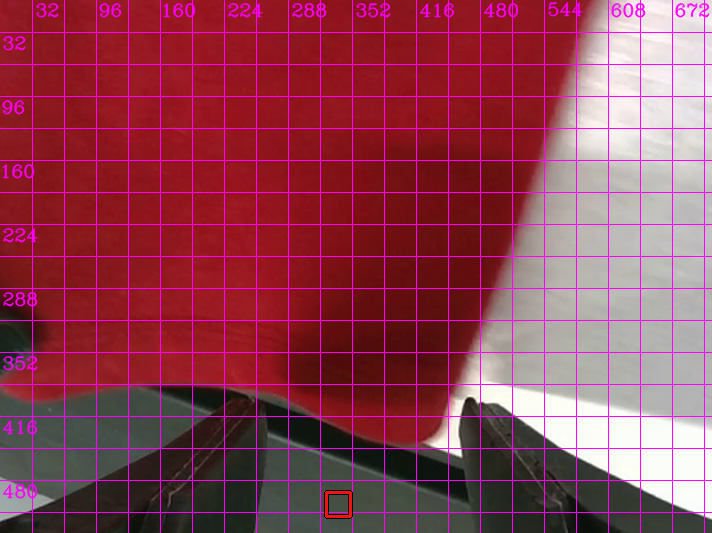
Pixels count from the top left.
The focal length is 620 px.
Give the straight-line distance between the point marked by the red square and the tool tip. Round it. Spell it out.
Ten centimetres.
